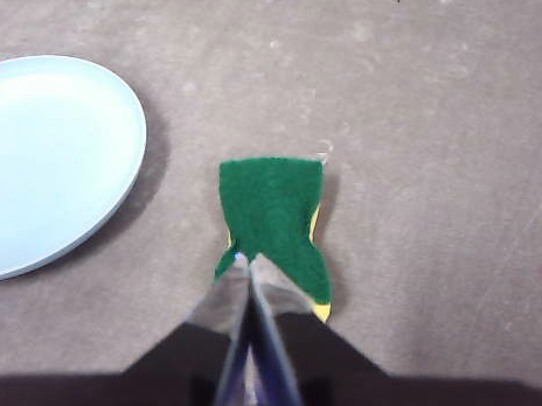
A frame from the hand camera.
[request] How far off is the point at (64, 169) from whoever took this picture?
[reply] It's roughly 37.6 cm from the lens.
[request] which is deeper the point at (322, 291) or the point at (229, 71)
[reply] The point at (229, 71) is the farther one.
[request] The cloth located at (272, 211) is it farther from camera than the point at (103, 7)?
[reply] no
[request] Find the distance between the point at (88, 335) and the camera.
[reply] Roughly 31.4 cm.
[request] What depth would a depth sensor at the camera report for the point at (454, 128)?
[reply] Looks like 38.6 cm.
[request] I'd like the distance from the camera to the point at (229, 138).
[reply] About 39.3 cm from the camera.
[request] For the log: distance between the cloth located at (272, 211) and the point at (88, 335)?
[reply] Somewhere around 13.2 cm.
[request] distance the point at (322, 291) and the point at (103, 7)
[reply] Just about 36.0 cm.
